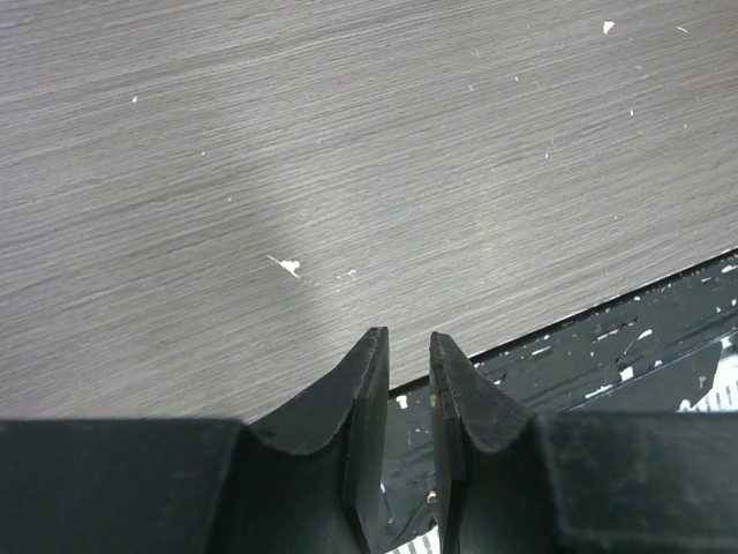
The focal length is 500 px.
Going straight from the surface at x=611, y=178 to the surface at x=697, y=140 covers 82mm.
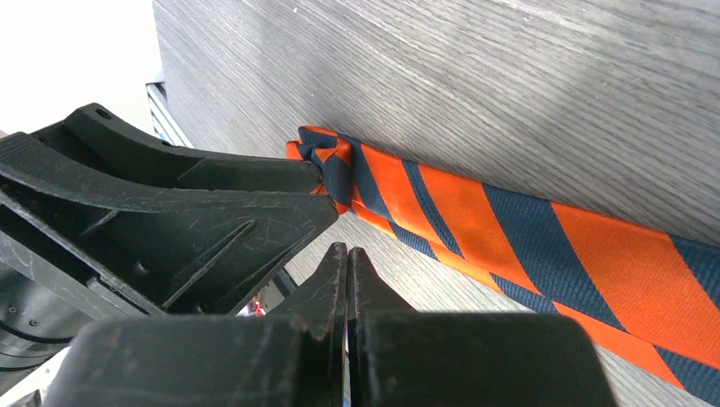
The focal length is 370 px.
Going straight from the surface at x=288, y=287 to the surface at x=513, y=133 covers 271mm.
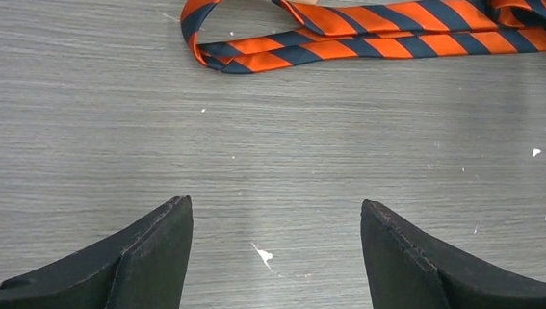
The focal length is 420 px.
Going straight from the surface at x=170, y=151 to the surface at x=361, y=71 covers 181mm.
